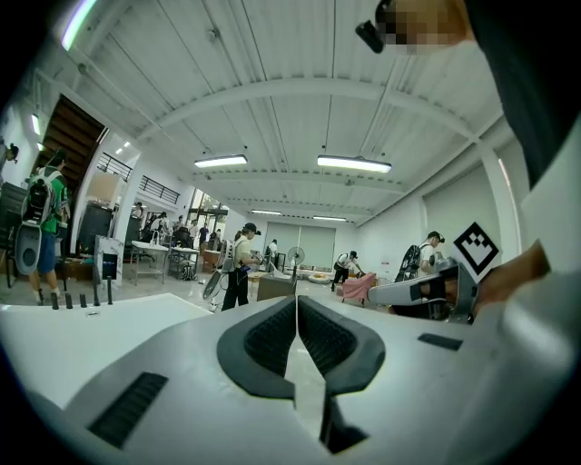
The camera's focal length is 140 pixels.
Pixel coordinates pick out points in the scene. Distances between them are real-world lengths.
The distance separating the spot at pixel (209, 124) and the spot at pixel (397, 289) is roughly 2.84 m.
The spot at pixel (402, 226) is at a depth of 2.95 m.
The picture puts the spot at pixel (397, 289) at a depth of 0.14 m.
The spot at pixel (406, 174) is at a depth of 2.28 m.
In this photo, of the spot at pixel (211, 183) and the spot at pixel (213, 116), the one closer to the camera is the spot at pixel (213, 116).
